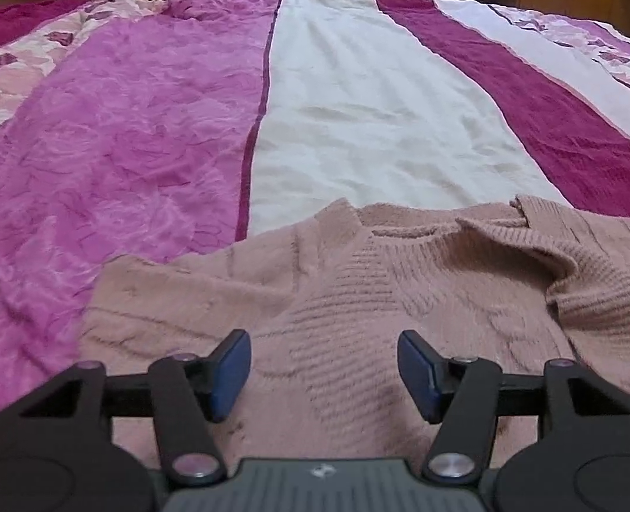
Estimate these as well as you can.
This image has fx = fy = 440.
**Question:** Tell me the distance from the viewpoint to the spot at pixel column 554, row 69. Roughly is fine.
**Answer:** About 0.64 metres from the camera.

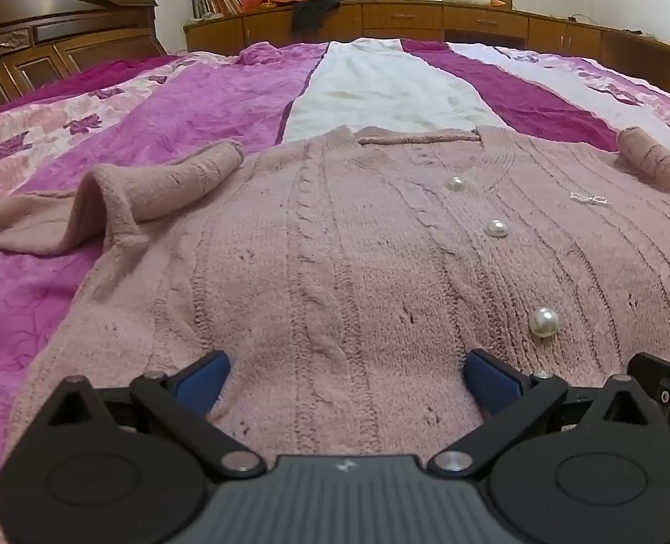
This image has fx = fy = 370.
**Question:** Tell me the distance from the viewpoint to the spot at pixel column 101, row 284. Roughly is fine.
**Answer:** About 0.16 metres from the camera.

